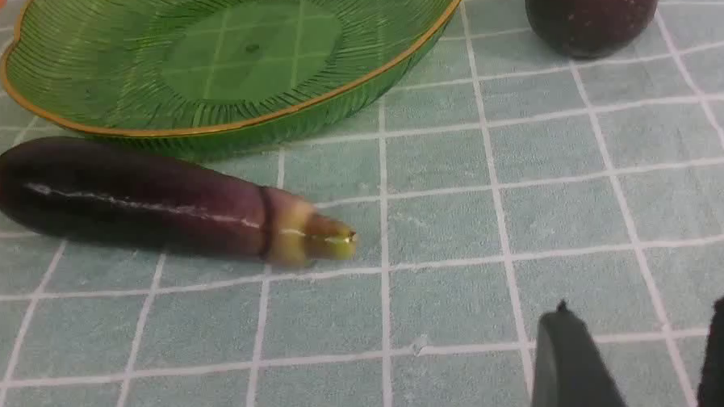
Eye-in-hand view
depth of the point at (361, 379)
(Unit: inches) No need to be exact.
10 in
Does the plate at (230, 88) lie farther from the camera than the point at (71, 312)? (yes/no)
Yes
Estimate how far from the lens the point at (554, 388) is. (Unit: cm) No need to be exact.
9 cm
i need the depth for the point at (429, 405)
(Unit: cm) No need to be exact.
24 cm
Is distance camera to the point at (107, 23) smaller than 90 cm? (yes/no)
Yes
